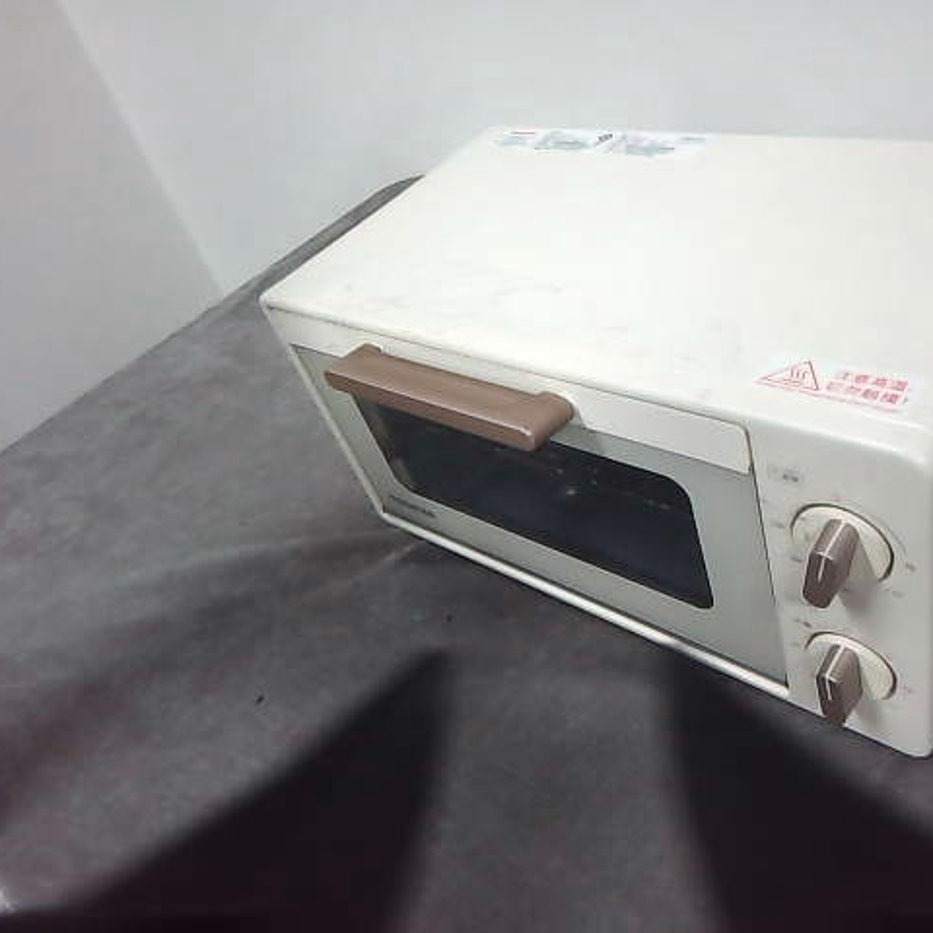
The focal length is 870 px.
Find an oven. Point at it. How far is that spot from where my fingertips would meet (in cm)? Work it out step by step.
Where the fingertips would meet: at (557, 674), depth: about 12.3 cm
Oven: at (729, 389), depth: about 31.2 cm
Forward = object depth - fingertip depth = 31.2 - 12.3 = 18.9 cm
Right of the fingertips: about 6.3 cm
Down from the fingertips: about -5.6 cm
Distance = sqrt(forward^2 + right^2 + down^2) = sqrt(18.9^2 + 6.3^2 + (-5.6)^2) = 20.7 cm
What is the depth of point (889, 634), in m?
0.334
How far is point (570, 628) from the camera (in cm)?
51.1
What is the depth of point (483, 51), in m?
0.906
